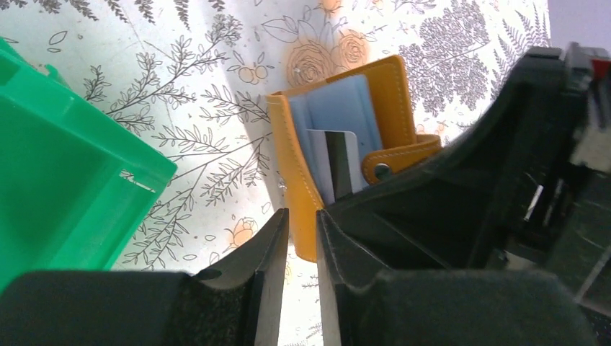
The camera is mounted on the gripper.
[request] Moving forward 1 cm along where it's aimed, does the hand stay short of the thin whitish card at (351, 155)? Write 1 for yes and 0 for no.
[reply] 1
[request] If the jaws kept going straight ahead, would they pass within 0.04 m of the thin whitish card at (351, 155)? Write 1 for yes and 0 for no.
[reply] 1
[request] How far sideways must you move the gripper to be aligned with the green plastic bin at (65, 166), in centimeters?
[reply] 11.4 cm to the left.
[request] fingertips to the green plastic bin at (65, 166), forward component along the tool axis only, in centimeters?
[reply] About 1.6 cm, forward only.
